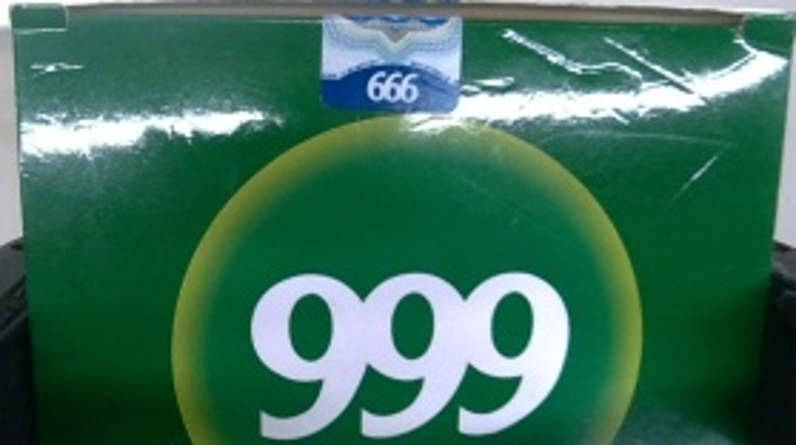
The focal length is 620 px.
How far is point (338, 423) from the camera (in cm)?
7.4
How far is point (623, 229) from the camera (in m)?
0.07
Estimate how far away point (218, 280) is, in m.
0.07
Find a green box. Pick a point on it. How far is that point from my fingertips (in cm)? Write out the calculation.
Where the fingertips would meet: pixel (372, 281), depth ~ 11.4 cm
Green box: pixel (400, 212), depth ~ 7.1 cm
Forward = object depth - fingertip depth = 7.1 - 11.4 = -4.3 cm
Right of the fingertips ~ 0.0 cm
Down from the fingertips ~ -1.1 cm
Straight-line distance = sqrt(forward**2 + right**2 + down**2) = sqrt((-4.3)**2 + 0.0**2 + (-1.1)**2) = 4.4 cm
